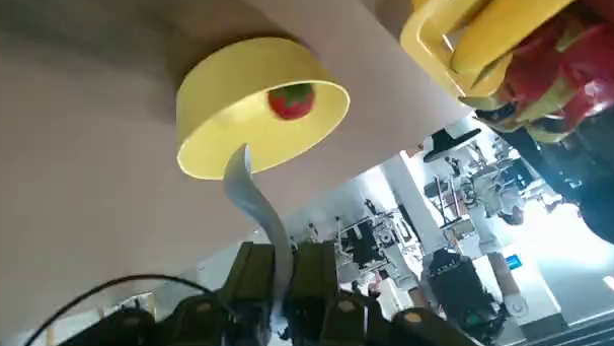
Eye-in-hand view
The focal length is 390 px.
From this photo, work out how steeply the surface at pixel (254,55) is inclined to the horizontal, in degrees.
74 deg.

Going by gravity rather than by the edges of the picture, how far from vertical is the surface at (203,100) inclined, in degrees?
14 deg.

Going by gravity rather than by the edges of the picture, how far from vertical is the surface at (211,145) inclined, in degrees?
25 deg.

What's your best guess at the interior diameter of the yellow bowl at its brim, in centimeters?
11.1 centimetres.

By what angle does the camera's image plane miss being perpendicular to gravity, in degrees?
74 deg.

